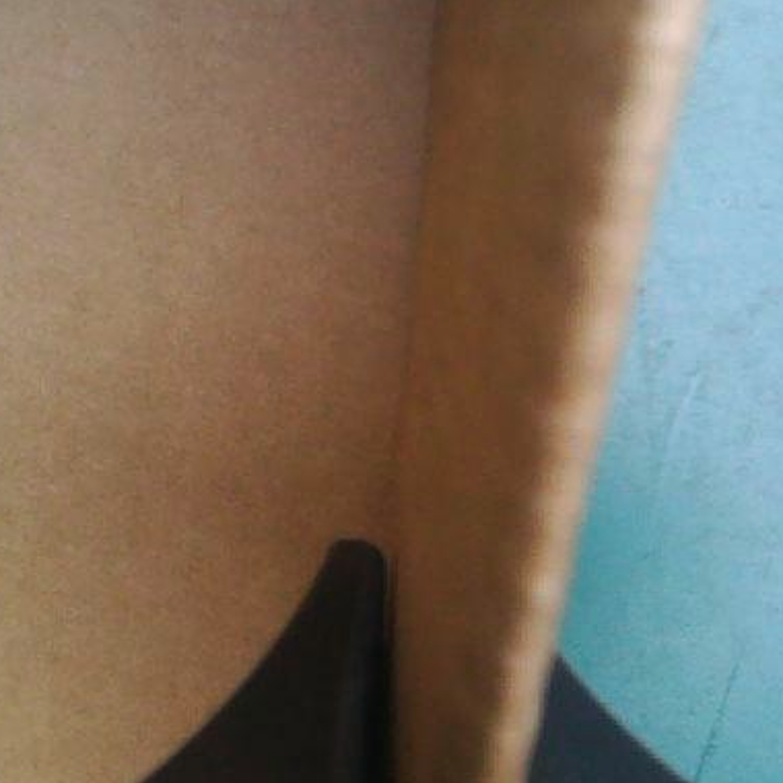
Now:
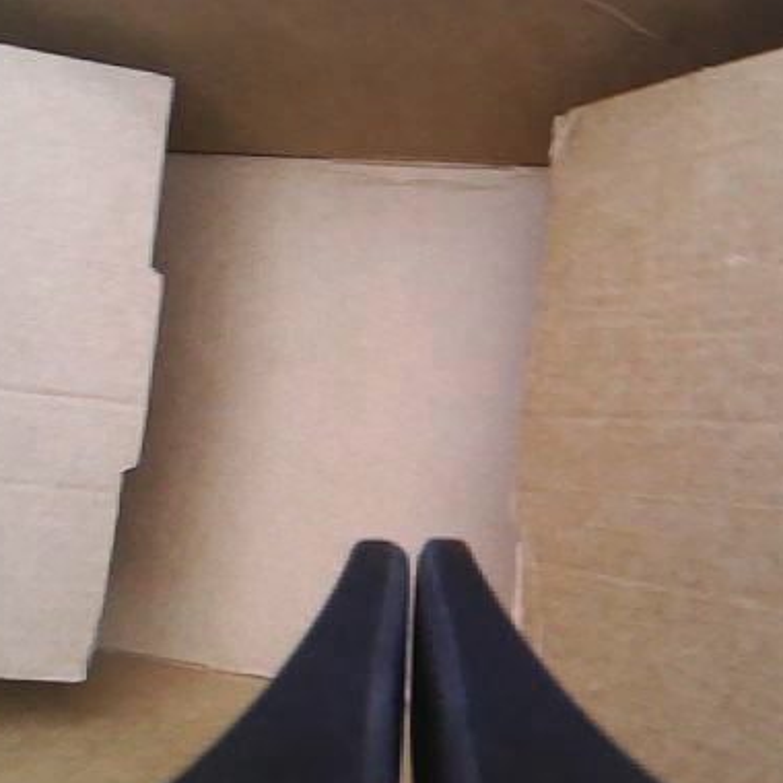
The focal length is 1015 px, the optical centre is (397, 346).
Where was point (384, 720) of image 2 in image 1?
on the gripper
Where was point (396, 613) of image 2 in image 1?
on the gripper
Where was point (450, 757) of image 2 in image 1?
on the gripper
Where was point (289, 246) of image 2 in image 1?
out of view
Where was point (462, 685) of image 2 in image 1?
on the gripper
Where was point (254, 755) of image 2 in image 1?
on the gripper
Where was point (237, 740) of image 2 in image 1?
on the gripper
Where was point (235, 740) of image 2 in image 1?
on the gripper
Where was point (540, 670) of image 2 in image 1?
on the gripper
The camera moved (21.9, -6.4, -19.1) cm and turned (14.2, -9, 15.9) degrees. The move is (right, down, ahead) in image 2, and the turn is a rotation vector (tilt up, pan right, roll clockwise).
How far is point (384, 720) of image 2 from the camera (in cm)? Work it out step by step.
Match in image 1: it moves with the camera, so can't triangulate
Estimated depth ≈ 8.3 cm
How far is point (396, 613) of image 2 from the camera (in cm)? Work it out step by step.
Match in image 1: it moves with the camera, so can't triangulate
Estimated depth ≈ 9.9 cm
